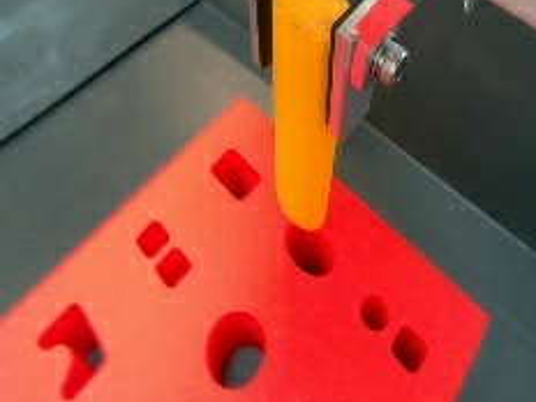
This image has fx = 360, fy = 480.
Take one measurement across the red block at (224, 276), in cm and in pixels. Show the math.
Actual size ~ 26.3 cm
Opposite edges: (49, 276), (442, 276)
Size in the image = 442 - 49 = 393 px
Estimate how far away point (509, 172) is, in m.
0.288
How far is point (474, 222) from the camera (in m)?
0.311
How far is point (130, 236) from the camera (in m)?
0.255
